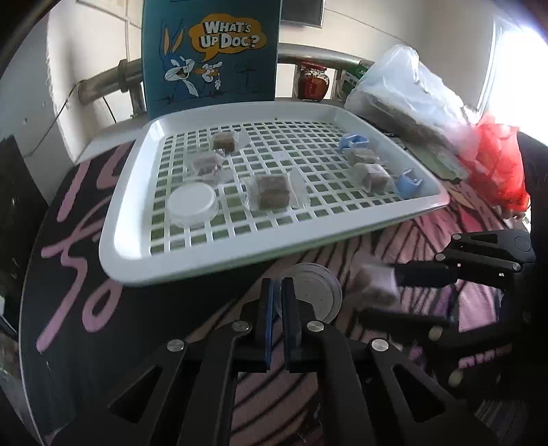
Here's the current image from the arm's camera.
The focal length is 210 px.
Depth-wise, which is further back, pixel [299, 350] or pixel [275, 332]? pixel [275, 332]
distance camera pixel [161, 66] about 24 centimeters
Give an estimate of the distance between pixel [175, 213] and pixel [142, 272]. about 6 centimeters
How far is it from pixel [161, 66] over to pixel [128, 383]? about 42 centimeters
Report the depth value at pixel [128, 383]. about 4 centimeters
Compared with pixel [153, 192], is pixel [175, 213] closer to the camera? yes
Estimate depth: pixel [142, 272]. about 9 centimeters
how far between pixel [153, 192] and pixel [299, 350] about 17 centimeters
